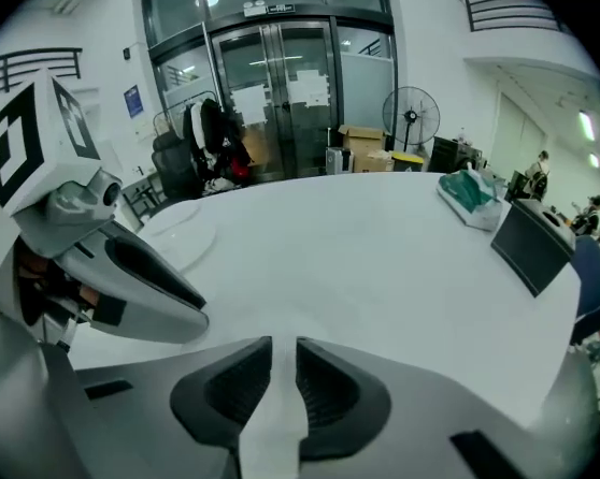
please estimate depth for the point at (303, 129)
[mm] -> Approximately 2284 mm
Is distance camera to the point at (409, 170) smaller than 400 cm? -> Yes
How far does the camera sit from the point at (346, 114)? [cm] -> Approximately 217.3 cm
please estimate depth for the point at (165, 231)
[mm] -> Approximately 290 mm
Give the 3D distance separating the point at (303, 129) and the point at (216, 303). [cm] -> Approximately 276.9 cm
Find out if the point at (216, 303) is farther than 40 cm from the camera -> No
